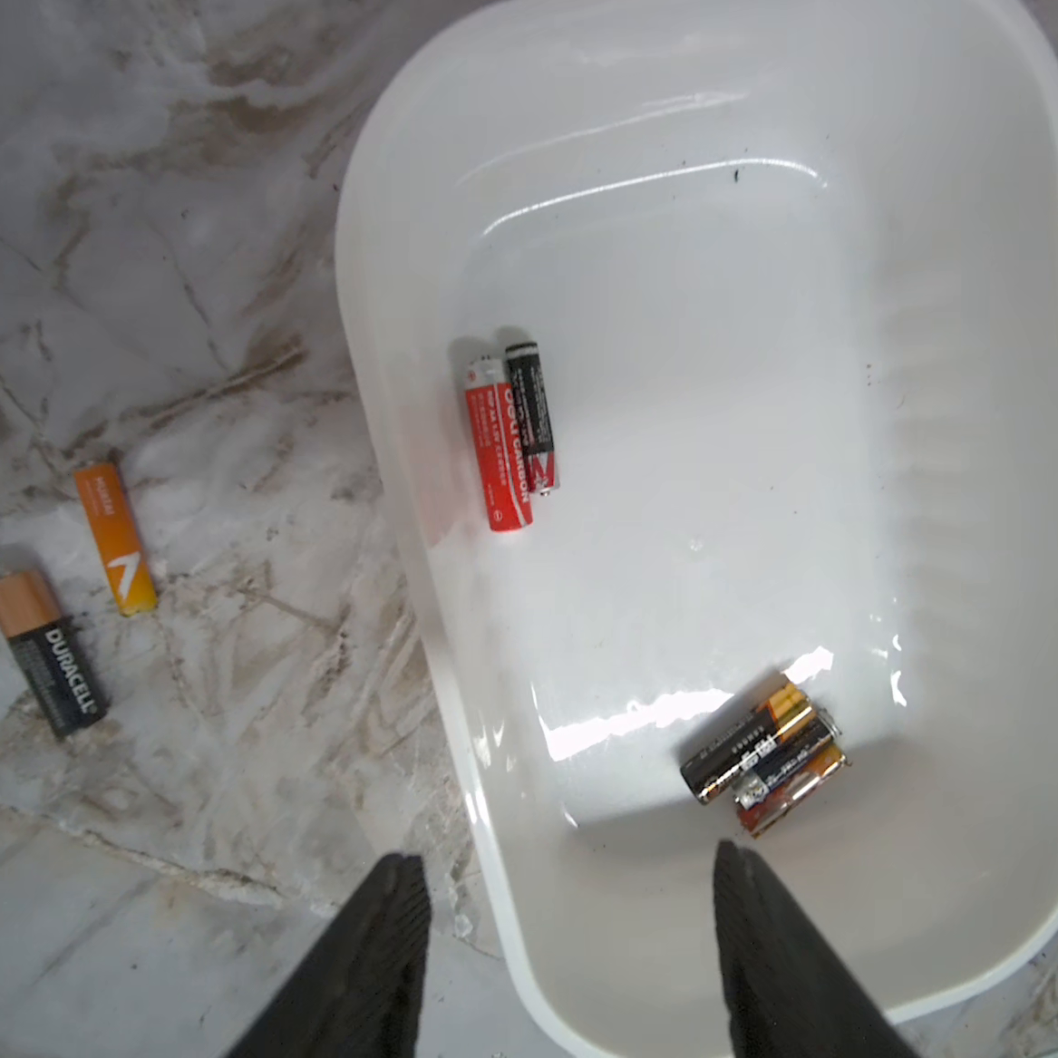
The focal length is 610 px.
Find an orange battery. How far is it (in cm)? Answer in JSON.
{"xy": [97, 481], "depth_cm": 17.8}
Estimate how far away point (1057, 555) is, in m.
0.155
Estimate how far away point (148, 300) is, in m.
0.180
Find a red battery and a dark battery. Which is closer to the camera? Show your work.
Red battery: pixel (490, 391), depth ≈ 18.3 cm
Dark battery: pixel (780, 715), depth ≈ 21.1 cm
Depths: 18.3 < 21.1
Closer: red battery
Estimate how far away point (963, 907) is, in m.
0.186
